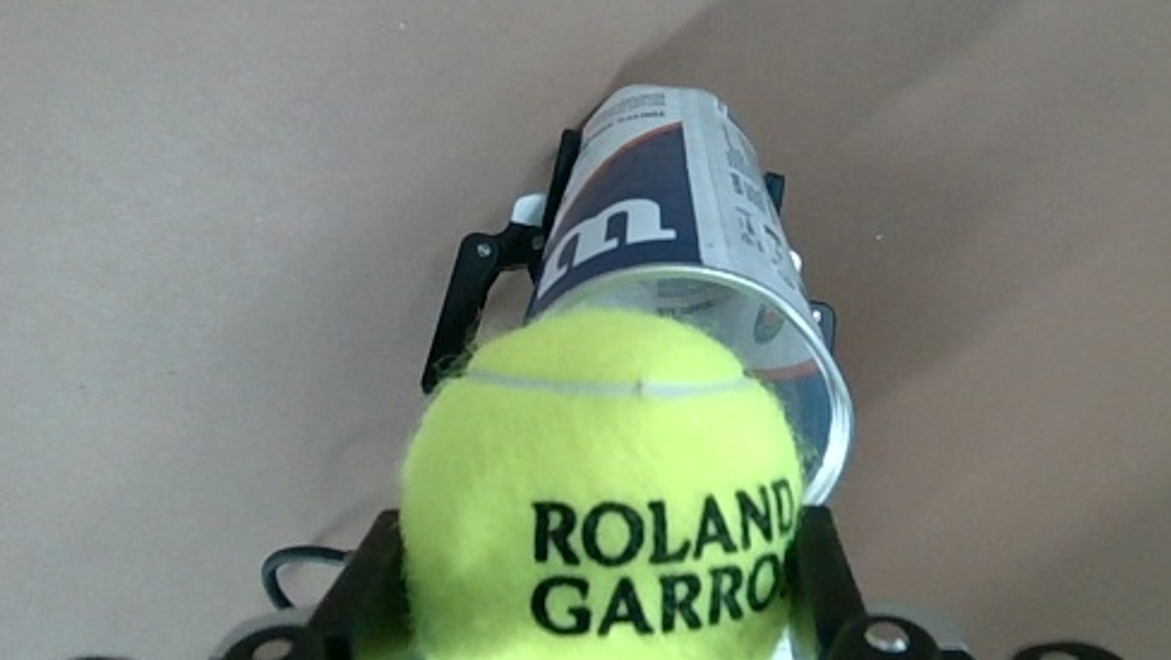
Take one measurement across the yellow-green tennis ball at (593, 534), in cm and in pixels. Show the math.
Real size ≈ 5.7 cm
Edge pixels: (404, 534), (790, 534)
Apparent size = 790 - 404 = 386 px
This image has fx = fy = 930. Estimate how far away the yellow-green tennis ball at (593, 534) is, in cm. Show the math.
Distance = focal length · real size / apparent size = 930 · 5.7 / 386 = 13.7 cm
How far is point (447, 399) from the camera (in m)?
0.145
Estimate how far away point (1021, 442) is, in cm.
46.2
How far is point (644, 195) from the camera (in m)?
0.253
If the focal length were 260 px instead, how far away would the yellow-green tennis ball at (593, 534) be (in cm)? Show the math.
Distance = focal length · real size / apparent size = 260 · 5.7 / 386 = 3.8 cm
